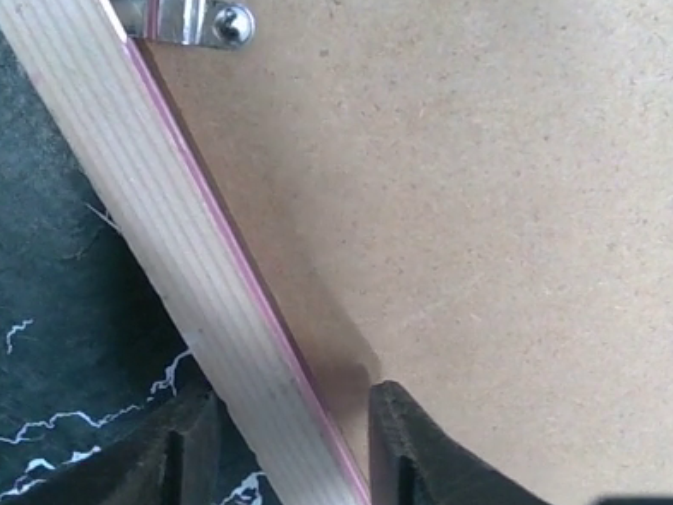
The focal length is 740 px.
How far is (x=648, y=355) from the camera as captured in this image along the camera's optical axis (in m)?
0.162

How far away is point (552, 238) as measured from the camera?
149 millimetres

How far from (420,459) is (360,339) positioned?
0.190 ft

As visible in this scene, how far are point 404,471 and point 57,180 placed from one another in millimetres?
86

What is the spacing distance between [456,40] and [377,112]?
0.018 m

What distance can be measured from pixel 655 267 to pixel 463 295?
41 millimetres

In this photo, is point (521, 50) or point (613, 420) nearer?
point (521, 50)

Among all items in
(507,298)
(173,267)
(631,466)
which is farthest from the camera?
(631,466)

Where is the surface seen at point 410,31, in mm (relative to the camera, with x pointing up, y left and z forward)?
(38, -13, 130)

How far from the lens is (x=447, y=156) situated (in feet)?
0.458

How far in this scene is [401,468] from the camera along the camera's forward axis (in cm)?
9.5

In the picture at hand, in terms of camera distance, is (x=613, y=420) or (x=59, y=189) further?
(x=613, y=420)

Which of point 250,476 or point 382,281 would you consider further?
point 250,476

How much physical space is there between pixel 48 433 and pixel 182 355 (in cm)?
3.5

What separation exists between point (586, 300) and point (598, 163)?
0.097 feet

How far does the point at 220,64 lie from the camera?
5.04 inches

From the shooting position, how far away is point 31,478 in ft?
0.534

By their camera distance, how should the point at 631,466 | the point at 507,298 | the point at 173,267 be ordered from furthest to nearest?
the point at 631,466, the point at 507,298, the point at 173,267

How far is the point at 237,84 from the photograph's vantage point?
0.130 m

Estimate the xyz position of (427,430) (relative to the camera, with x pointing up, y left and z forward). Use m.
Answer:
(-0.027, -0.014, 0.110)

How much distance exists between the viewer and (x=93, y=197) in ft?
0.463

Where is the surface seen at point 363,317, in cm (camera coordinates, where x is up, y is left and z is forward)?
(-1.3, -0.6, 15.1)

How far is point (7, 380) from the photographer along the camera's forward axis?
153 millimetres
